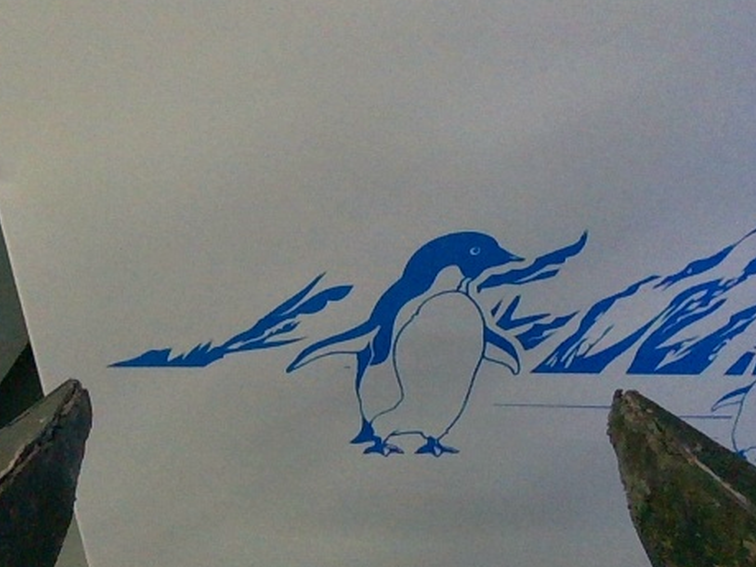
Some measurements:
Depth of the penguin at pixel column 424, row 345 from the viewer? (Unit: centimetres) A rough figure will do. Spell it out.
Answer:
twenty-nine centimetres
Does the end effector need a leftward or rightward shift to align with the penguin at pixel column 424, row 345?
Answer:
right
